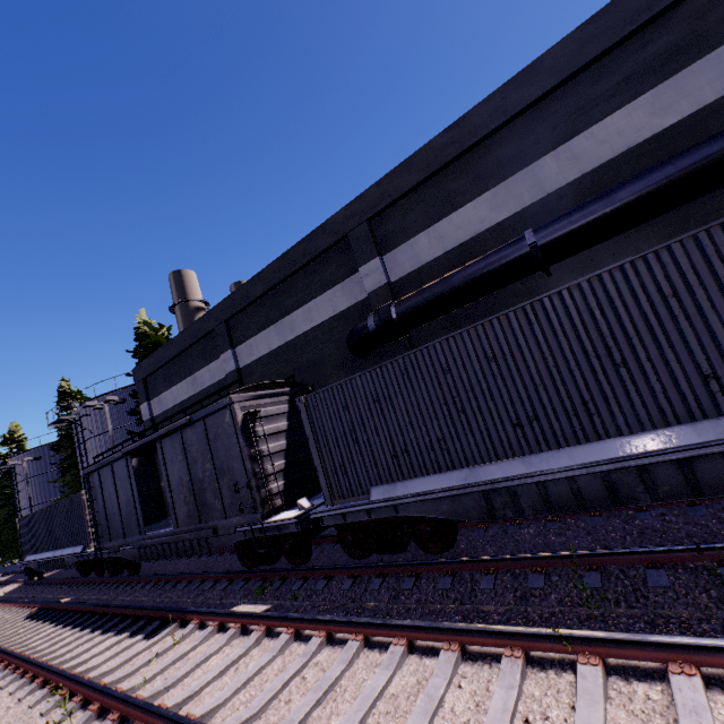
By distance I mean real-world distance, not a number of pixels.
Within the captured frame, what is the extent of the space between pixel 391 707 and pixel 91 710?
5.05m

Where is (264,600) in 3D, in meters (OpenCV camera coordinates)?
(-2.29, 5.58, 8.48)

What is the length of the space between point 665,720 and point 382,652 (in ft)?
10.5

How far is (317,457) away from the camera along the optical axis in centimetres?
853

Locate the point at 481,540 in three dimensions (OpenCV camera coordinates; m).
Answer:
(2.54, 3.79, 7.70)

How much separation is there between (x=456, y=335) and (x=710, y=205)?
6967 millimetres

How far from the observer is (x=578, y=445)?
5.54 metres

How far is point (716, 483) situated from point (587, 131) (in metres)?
8.99

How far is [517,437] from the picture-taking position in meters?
6.08

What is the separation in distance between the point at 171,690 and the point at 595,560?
22.6 feet

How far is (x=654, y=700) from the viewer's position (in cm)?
318

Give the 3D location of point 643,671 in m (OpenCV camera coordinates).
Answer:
(2.71, 2.98, 3.49)

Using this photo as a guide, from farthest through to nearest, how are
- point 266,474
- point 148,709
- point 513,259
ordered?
1. point 266,474
2. point 513,259
3. point 148,709

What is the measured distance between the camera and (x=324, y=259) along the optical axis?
47.4ft

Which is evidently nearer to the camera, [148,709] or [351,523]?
[148,709]

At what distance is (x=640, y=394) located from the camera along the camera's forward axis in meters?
5.16

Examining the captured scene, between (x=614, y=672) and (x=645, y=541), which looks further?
(x=645, y=541)

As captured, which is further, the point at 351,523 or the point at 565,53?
the point at 565,53

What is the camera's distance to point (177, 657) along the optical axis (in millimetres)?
6625

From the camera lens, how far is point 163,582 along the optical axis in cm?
1266

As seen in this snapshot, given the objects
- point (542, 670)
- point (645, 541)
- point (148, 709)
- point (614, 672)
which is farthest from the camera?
point (645, 541)

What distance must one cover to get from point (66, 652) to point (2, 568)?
186 ft

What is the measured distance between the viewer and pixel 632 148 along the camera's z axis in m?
8.88
